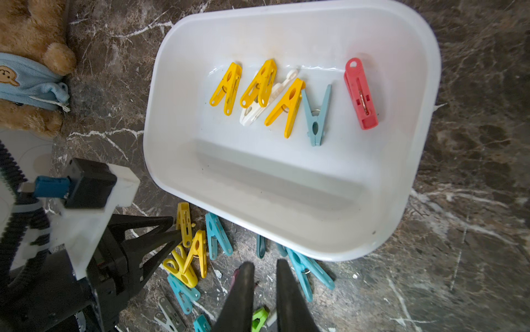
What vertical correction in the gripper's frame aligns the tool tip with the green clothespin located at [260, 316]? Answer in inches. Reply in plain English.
The up/down move of the end effector in its own frame that lines it up with the green clothespin located at [260, 316] is 6 in down.
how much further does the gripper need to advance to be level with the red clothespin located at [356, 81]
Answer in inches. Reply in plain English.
Measured along the approach axis, the fingertips are short of the red clothespin located at [356, 81] by 4 in.
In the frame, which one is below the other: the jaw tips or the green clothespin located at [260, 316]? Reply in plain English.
In the frame, the green clothespin located at [260, 316] is below the jaw tips.
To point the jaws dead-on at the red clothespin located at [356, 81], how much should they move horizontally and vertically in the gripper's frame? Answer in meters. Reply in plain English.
To center the red clothespin located at [356, 81] on the tool axis, the gripper moves 0.08 m to the right and 0.08 m up.
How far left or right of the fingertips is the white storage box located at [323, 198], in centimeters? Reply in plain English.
The horizontal offset in the image from the tool tip to the white storage box located at [323, 198] is 6 cm to the right.
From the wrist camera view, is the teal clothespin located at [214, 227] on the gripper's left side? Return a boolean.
true
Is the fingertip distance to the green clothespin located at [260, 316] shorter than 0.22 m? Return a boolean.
true
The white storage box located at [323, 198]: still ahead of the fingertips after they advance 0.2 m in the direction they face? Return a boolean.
false
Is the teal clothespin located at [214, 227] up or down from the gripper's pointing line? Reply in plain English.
To aim directly at the teal clothespin located at [214, 227], the end effector must shift, in its own frame, down.
